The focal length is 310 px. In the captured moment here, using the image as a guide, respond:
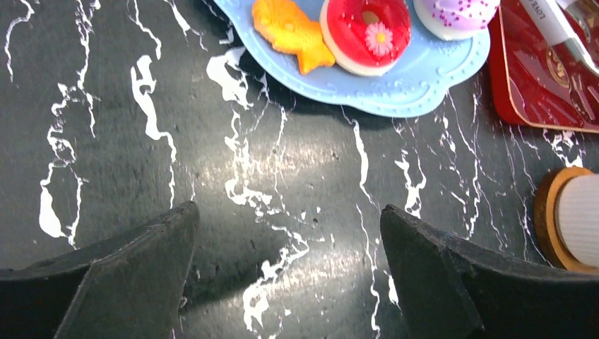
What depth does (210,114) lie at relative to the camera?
0.645 ft

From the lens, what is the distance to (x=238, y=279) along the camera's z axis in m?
0.191

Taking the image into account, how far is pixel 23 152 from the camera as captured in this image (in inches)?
6.33

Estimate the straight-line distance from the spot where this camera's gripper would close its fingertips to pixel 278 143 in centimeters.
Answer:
7.2

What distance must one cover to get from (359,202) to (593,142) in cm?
31.1

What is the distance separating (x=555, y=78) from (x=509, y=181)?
0.438ft

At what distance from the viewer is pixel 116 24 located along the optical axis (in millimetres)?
184

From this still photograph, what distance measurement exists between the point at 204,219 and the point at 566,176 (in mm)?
341

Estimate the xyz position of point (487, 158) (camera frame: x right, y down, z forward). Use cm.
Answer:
(17.6, -1.3, 27.7)

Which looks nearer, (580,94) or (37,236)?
(37,236)

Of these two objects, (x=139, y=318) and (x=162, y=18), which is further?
(x=162, y=18)

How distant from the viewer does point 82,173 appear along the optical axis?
16.9cm

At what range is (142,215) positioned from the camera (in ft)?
0.579

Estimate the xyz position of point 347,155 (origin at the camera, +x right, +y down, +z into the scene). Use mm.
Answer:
(40, -12, 228)

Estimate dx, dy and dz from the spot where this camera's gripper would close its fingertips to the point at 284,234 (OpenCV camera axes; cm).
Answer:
(-0.4, 2.4, 5.5)

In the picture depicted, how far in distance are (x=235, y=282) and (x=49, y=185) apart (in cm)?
11.7

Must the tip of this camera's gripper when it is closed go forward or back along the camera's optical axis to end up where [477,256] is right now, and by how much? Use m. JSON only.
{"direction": "back", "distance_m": 0.066}

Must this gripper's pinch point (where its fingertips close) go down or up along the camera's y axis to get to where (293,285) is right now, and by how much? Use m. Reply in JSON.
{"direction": "down", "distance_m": 0.057}

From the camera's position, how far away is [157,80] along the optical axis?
0.618 feet

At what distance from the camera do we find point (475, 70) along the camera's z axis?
25.0 centimetres

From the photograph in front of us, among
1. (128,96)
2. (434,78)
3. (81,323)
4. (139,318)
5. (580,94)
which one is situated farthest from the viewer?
(580,94)

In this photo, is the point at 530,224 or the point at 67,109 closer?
the point at 67,109

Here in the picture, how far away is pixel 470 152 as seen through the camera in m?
0.271

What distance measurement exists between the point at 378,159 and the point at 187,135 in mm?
141

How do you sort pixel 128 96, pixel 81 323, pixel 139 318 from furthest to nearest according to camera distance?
pixel 128 96
pixel 139 318
pixel 81 323

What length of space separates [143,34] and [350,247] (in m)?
0.196

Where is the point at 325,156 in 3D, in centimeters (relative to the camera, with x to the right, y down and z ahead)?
(2.3, -1.2, 22.1)
